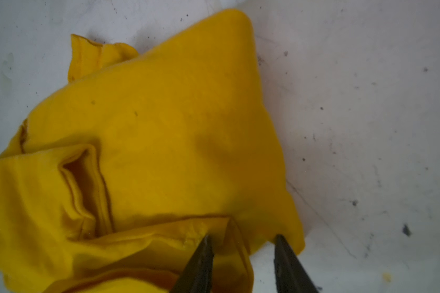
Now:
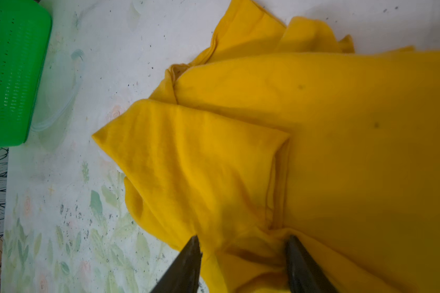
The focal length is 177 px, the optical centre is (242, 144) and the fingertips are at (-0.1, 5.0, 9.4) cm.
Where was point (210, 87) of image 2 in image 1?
[42, 128]
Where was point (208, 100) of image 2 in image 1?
[46, 140]
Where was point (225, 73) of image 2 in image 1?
[45, 111]
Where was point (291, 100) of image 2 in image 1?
[93, 116]
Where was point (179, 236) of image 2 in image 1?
[34, 282]
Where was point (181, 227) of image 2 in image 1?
[32, 273]
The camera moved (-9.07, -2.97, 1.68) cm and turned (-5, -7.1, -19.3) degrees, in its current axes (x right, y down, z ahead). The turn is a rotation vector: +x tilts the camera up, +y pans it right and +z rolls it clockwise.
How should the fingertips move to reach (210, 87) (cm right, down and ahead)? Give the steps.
In image 1: (42, 128)
Lens distortion: small
Corrected for the turn = (42, 128) rotated by (5, 7.1, 19.3) degrees = (98, 59)
Disparity in x = 98 − 210 = -112 px
Pixels from centre = 98 − 242 = -144 px
Depth = (focal length × move right − pixels from centre × move ahead) / disparity = (177 × (-9.07) − (-144) × 1.68) / (-112) = (-1605.39 − (-241.92)) / (-112) = -1363.47 / (-112) = 12.2 cm
Right of the camera ≈ -2.2 cm
Down from the camera ≈ -3.7 cm
From the fingertips = (right, down, depth) − fingertips = (-2.2, -3.7, 12.2) − (-0.1, 5.0, 9.4) = (-2.1, -8.7, 2.8) cm
Is that point where the fingertips would close? no
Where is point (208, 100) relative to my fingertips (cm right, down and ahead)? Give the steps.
In image 1: (46, 140)
Lens distortion: small
Corrected for the turn = (46, 140) rotated by (5, 7.1, 19.3) degrees = (99, 71)
Disparity in x = 99 − 208 = -109 px
Pixels from centre = 99 − 242 = -143 px
Depth = (focal length × move right − pixels from centre × move ahead) / disparity = (177 × (-9.07) − (-143) × 1.68) / (-109) = (-1605.39 − (-240.24)) / (-109) = -1365.15 / (-109) = 12.5 cm
Right of the camera ≈ -2.5 cm
Down from the camera ≈ -3.0 cm
From the fingertips = (right, down, depth) − fingertips = (-2.5, -3.0, 12.5) − (-0.1, 5.0, 9.4) = (-2.4, -8.0, 3.1) cm
Is that point where the fingertips would close? no
